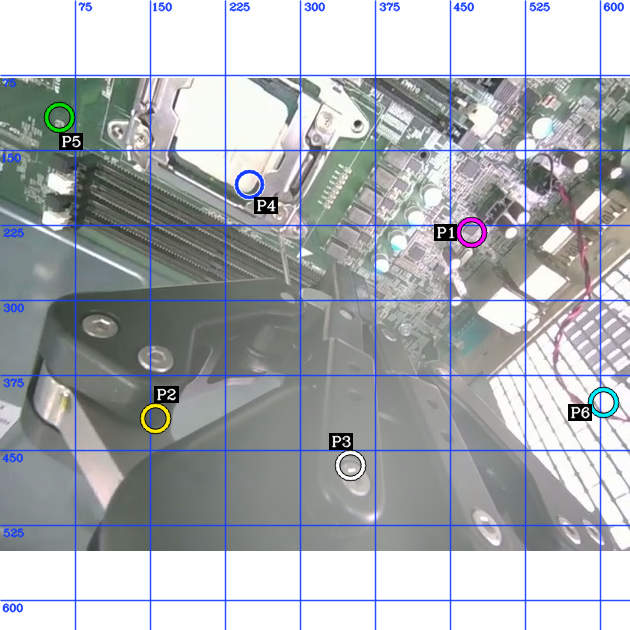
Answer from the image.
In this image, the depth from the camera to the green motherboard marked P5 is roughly 17.8 cm.
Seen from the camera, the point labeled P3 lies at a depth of 6.6 cm.
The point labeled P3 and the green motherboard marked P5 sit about 20.3 cm from each other.
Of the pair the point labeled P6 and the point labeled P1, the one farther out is the point labeled P1.
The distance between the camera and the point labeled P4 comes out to 18.1 cm.
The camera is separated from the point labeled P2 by 7.4 cm.
